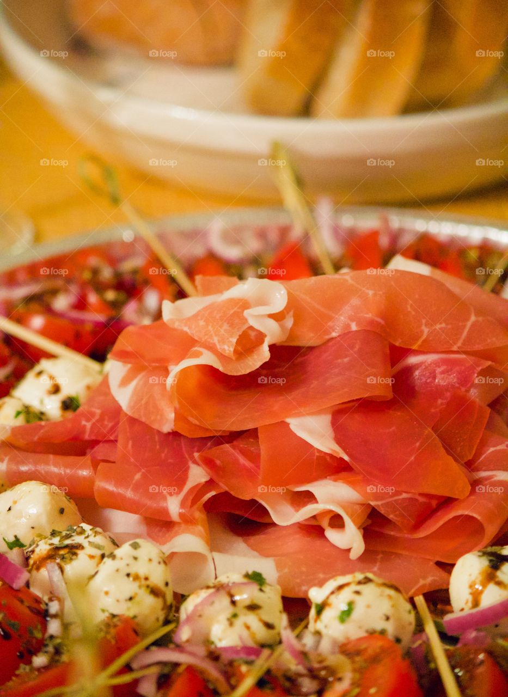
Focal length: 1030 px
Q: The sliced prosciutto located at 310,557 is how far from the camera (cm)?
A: 25.7 cm from the camera.
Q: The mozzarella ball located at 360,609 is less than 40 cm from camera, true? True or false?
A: true
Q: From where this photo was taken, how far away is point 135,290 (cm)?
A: Roughly 35.1 cm from the viewpoint.
